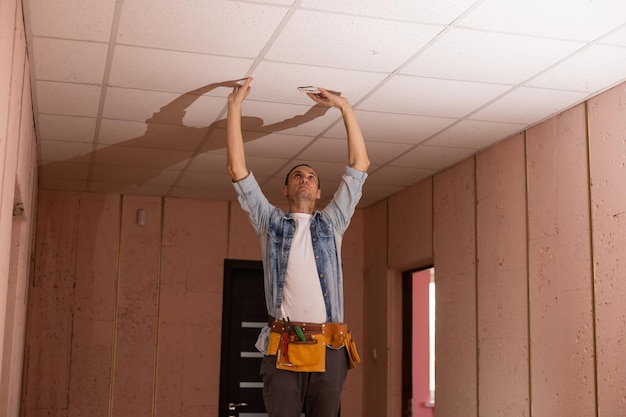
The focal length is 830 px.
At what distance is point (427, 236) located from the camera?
6.63 metres

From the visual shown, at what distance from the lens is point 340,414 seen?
778cm

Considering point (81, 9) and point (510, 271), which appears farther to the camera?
point (510, 271)

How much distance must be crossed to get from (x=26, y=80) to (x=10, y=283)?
1.32 m

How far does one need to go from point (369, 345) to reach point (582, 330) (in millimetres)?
3315

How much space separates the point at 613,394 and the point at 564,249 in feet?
2.91

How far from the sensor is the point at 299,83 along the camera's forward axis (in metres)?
4.40

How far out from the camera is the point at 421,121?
5.10 metres

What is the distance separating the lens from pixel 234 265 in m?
7.71

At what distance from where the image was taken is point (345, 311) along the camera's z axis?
793cm

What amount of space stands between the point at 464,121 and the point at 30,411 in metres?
4.44

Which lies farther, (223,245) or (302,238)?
(223,245)

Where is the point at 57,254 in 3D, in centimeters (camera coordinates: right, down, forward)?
(-225, 41, 728)

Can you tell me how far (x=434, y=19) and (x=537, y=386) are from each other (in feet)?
8.24

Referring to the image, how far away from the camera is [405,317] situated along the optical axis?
7277mm

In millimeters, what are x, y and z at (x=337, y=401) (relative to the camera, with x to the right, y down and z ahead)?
(96, 756, 3236)

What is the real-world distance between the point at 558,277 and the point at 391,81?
1.55m

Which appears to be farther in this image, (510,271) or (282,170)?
(282,170)

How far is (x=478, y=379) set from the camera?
18.7ft

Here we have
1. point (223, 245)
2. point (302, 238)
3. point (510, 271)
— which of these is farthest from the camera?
point (223, 245)

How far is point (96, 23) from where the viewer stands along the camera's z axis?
3652 millimetres

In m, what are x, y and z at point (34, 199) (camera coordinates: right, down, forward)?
(-2.15, -0.07, 6.37)

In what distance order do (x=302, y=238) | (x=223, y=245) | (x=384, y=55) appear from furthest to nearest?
(x=223, y=245) → (x=384, y=55) → (x=302, y=238)
